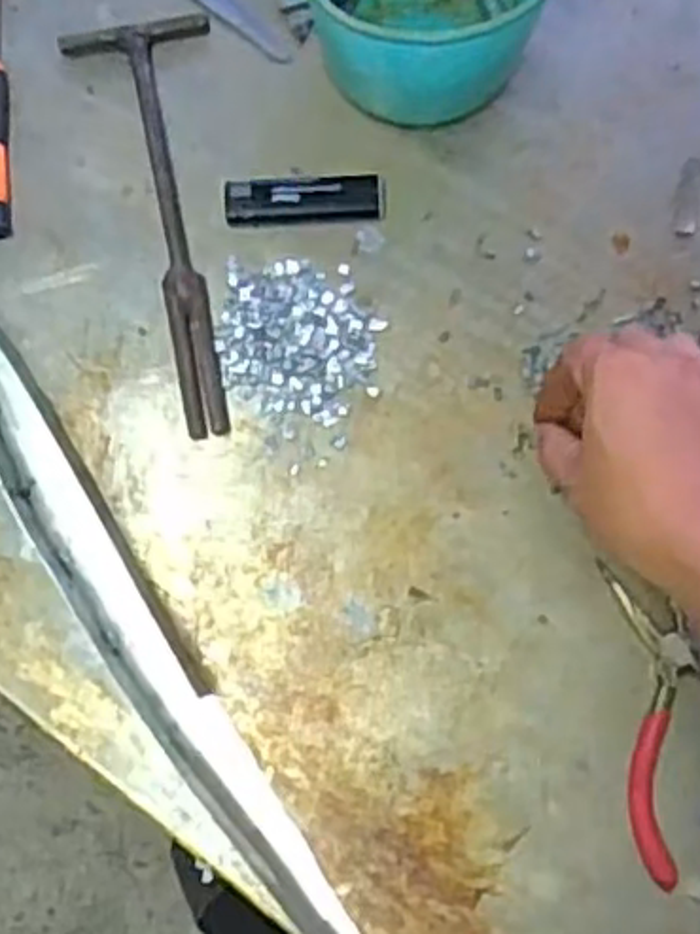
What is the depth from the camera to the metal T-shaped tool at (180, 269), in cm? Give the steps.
Opposite edges: (133, 23), (203, 439)
Real size across the view ≈ 21.6 cm
Size in the image = √((203 − 133)² + (439 − 23)²) = 422 px
Focal length ≈ 1110 px
Distance = focal length × real size ÷ size in the image = 1110 × 21.6 ÷ 422 = 56.8 cm
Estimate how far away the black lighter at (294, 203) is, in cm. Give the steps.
Opposite edges: (224, 204), (383, 195)
Real size across the view ≈ 8.2 cm
Size in the image = √((383 − 224)² + (204 − 195)²) = 159 px
Distance = focal length × real size ÷ size in the image = 1110 × 8.2 ÷ 159 = 57.2 cm
